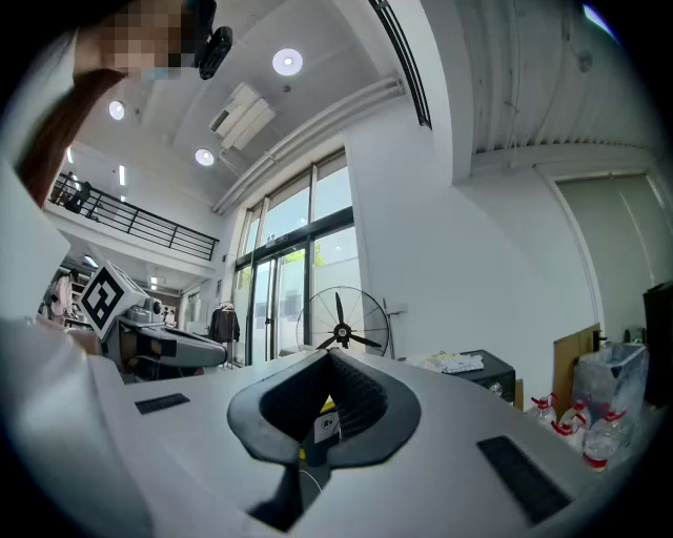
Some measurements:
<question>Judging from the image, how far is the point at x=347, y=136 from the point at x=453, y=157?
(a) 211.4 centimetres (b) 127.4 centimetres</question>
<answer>a</answer>
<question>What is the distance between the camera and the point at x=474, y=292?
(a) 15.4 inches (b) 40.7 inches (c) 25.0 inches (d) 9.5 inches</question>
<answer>b</answer>
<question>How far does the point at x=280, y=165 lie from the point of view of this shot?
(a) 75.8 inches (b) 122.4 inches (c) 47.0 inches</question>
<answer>b</answer>
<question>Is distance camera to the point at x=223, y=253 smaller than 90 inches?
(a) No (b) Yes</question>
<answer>a</answer>
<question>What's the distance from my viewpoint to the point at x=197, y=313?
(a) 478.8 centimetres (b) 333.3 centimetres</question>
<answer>b</answer>
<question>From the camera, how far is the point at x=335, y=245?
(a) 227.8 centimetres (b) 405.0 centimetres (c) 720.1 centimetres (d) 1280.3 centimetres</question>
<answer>a</answer>
